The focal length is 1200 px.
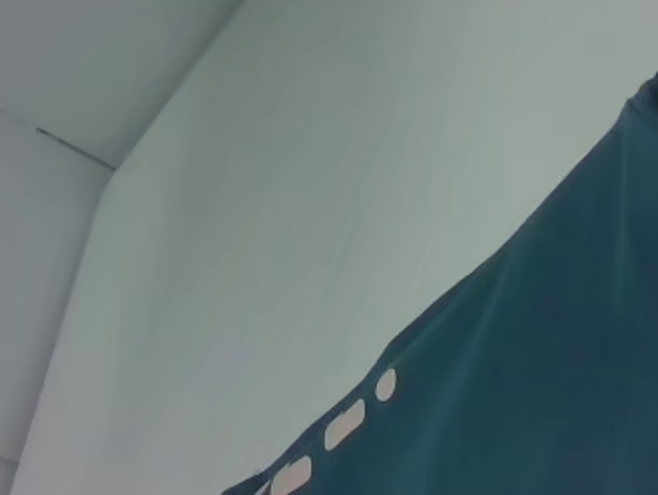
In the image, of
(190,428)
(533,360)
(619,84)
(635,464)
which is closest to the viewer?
(635,464)

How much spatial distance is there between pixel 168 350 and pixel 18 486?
31.5 centimetres

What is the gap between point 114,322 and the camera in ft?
3.42

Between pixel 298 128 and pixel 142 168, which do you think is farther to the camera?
pixel 142 168

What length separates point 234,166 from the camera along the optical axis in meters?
0.93

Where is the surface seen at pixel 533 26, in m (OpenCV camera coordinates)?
(0.096, -0.104, 0.570)

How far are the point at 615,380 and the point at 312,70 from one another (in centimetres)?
53.7

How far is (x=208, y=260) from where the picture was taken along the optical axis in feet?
2.87

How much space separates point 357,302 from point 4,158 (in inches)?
30.71

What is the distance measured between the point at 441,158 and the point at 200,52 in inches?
26.34

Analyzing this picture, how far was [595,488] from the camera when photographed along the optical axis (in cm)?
35.1

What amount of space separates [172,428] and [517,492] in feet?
1.38

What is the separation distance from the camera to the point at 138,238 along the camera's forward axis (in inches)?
43.46

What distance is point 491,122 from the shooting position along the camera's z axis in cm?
56.4

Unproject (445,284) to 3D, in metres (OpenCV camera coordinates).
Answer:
(0.051, 0.016, 0.530)

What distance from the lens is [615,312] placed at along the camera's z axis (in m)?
0.38

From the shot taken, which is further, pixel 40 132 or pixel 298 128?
pixel 40 132

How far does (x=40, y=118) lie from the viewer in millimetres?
1291

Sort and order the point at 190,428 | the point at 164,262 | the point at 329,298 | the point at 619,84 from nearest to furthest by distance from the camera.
1. the point at 619,84
2. the point at 329,298
3. the point at 190,428
4. the point at 164,262

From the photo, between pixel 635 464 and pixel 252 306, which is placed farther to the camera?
pixel 252 306

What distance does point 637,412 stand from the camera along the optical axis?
348 mm

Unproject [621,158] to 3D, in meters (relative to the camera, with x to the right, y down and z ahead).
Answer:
(0.093, -0.028, 0.390)

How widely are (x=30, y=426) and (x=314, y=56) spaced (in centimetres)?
50.1
